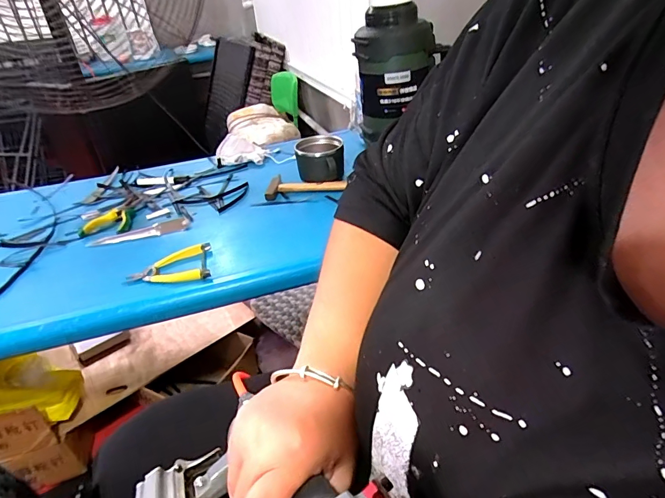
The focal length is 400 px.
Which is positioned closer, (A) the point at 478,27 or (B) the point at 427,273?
(B) the point at 427,273

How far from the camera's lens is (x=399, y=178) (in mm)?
345

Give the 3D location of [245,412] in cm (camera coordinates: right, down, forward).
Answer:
(-5.7, 10.7, 26.3)

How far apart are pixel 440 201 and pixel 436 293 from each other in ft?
0.23

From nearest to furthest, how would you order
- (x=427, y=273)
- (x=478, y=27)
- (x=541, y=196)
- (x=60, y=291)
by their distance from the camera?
1. (x=541, y=196)
2. (x=427, y=273)
3. (x=478, y=27)
4. (x=60, y=291)

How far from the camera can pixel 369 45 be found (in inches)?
28.74

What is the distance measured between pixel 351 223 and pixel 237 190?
0.59 meters

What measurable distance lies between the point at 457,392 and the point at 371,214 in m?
0.21

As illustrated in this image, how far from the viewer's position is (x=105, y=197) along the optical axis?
0.93 meters

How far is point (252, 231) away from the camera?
2.498ft

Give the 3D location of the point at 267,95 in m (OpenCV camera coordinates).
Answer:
(-0.360, -0.855, 2.238)

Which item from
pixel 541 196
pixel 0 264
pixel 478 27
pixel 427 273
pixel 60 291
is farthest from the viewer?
pixel 0 264

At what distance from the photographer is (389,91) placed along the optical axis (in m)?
0.77

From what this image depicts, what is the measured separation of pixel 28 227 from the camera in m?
0.84

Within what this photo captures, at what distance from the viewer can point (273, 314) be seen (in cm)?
108.4

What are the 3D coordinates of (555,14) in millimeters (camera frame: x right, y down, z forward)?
(115, -121, 207)

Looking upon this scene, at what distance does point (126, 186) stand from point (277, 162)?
36.5 centimetres

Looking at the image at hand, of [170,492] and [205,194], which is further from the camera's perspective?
[205,194]

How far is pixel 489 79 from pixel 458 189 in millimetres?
67

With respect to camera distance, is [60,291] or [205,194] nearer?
[60,291]

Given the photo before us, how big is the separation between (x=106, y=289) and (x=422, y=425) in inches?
23.09

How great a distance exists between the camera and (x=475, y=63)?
0.25 meters

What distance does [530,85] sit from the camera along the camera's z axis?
0.21 metres
